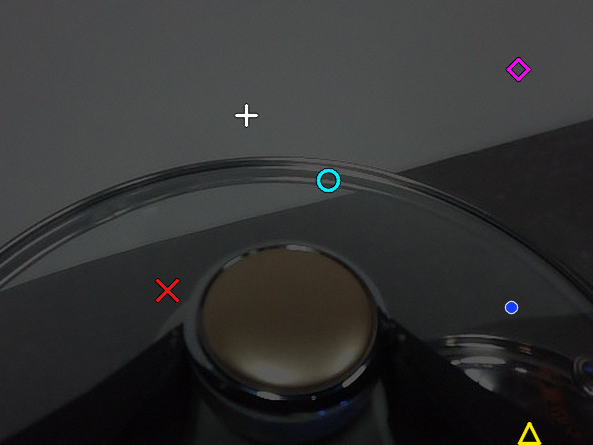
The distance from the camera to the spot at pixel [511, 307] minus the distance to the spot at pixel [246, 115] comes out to -193 millimetres.
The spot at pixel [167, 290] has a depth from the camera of 725 millimetres.
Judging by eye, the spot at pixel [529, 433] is 81 millimetres from the camera.
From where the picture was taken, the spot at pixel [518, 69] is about 838 millimetres away.
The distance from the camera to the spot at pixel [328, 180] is 266 millimetres.
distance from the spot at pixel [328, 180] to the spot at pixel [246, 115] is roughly 509 millimetres
